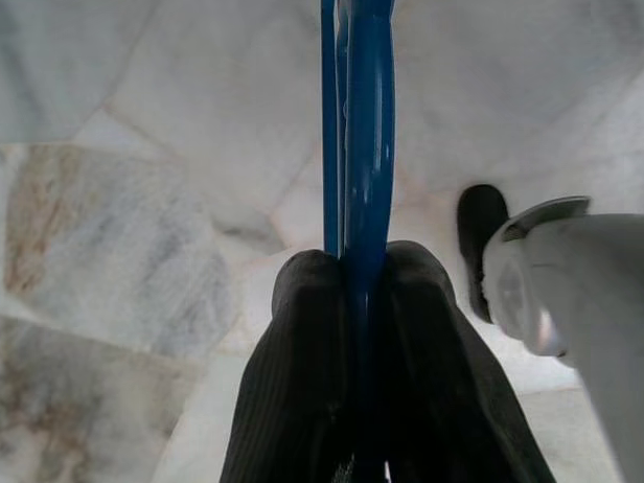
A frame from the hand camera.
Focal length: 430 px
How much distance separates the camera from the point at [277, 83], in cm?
~61.8 cm
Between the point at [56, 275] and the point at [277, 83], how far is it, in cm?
~50.2 cm
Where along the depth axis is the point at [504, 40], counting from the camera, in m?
~0.567 m
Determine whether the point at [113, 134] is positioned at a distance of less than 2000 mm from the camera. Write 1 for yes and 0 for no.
1
